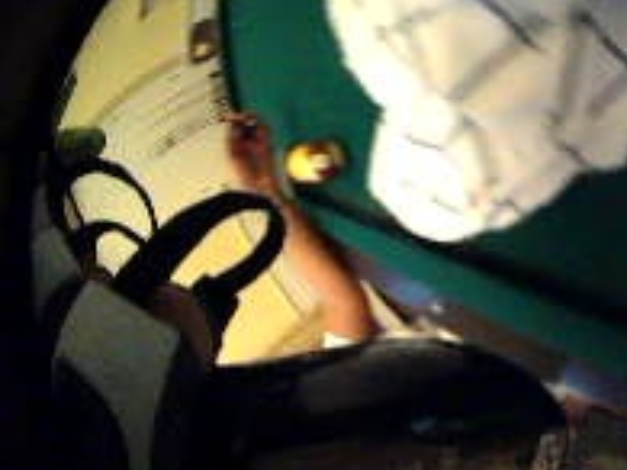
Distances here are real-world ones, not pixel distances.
How far do you reckon the point at 323,262 is from the point at 538,188?
=> 17.3in
Would you say the point at 361,275 or the point at 316,165 is farther from the camera?
=> The point at 361,275
So how far away from us is the point at 538,188 in this picture?
=> 4.5in
From the point at 316,165, how far is the point at 361,275?
=> 10.6in
